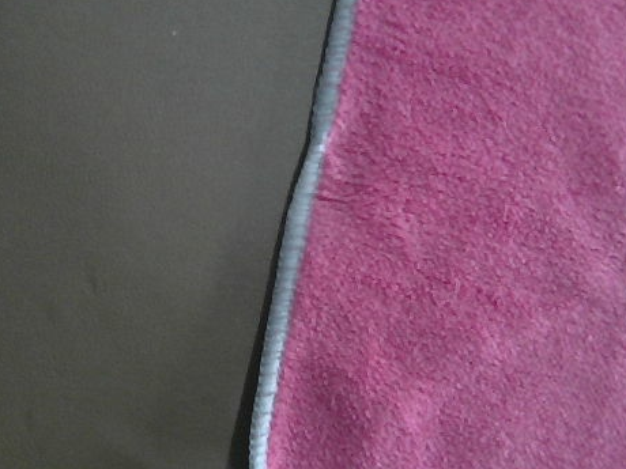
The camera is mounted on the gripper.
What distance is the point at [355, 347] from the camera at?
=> 18.0 cm
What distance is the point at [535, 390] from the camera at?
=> 19.3 cm
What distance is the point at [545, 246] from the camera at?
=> 19.4 cm
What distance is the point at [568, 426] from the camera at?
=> 19.5 cm
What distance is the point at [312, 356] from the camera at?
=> 17.7 cm
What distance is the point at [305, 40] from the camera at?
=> 18.1 cm
